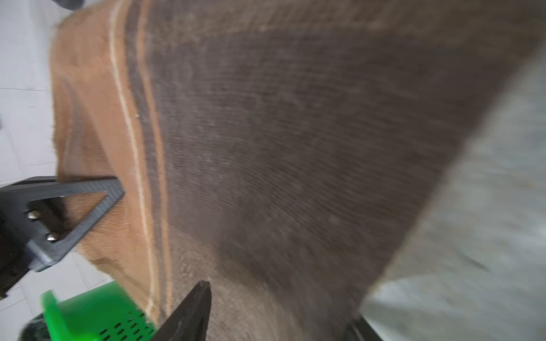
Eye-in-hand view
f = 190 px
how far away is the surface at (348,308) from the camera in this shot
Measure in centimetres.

7.3

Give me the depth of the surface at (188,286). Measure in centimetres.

13.9

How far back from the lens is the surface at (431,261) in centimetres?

6.4

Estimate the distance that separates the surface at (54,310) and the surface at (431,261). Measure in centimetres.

32.0

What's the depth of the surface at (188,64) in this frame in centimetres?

7.0

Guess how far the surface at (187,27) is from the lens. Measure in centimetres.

6.6

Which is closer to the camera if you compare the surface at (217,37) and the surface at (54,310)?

surface at (217,37)

